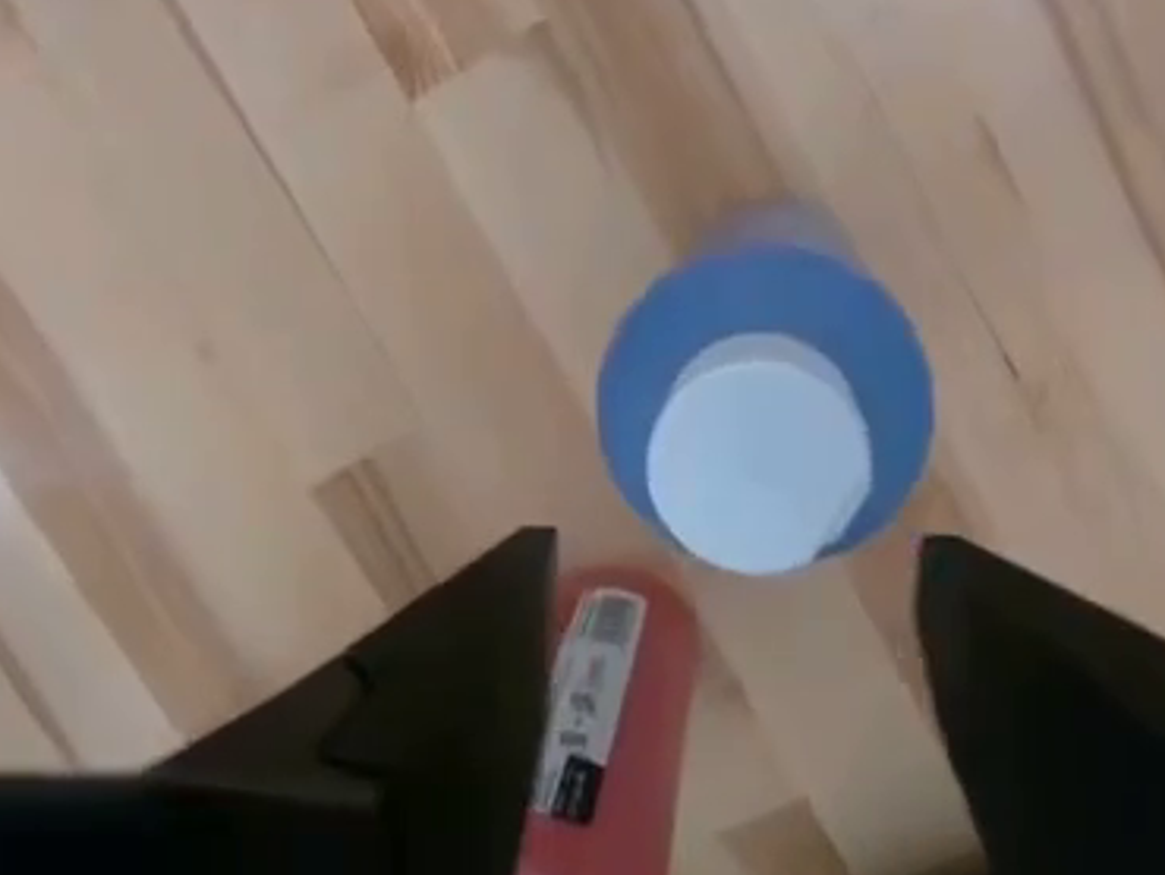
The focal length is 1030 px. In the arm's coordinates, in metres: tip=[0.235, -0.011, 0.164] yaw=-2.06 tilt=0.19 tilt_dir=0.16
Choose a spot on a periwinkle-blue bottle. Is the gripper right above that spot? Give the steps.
Periwinkle-blue bottle: at (763, 417)
Going straight down, the gripper lands at: (753, 513)
Gap right in the picture ~ 0.001 m
Gap up in the picture ~ 0.012 m
Picture right, in the arm's axes = (cos(yaw), sin(yaw)) = (cos(-2.06), sin(-2.06)) = (-0.470, -0.883)
Picture up, in the arm's axes = (-sin(yaw), cos(yaw)) = (0.883, -0.470)
Move = gap right * picture right + gap up * picture up = 0.001 * (-0.470, -0.883) + 0.012 * (0.883, -0.470) = (0.010, -0.007) m
New position = tip + move = (0.235, -0.011) + (0.010, -0.007) = (0.245, -0.018) m
Distance to move = sqrt(0.010**2 + (-0.007)**2) = 0.012 m
Lined up (within 0.02 m)? 0.012 < 0.02, so yes
